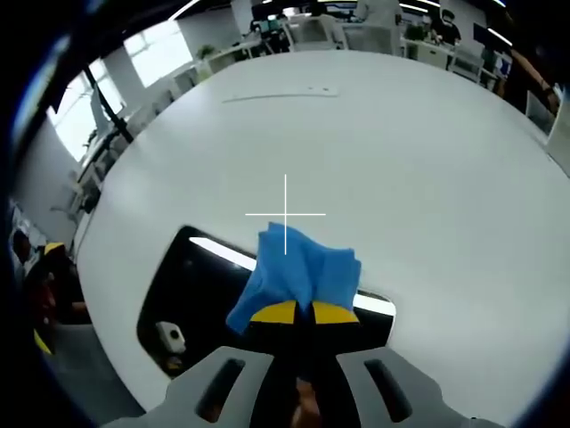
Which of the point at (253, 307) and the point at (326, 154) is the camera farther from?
the point at (326, 154)
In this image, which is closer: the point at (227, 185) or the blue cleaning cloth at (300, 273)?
the blue cleaning cloth at (300, 273)
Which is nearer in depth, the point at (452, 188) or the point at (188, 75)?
the point at (452, 188)
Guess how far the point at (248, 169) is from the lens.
219 mm
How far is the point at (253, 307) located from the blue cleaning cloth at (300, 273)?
40 mm
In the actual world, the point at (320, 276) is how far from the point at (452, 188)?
182 mm
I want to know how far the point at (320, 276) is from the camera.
110 mm
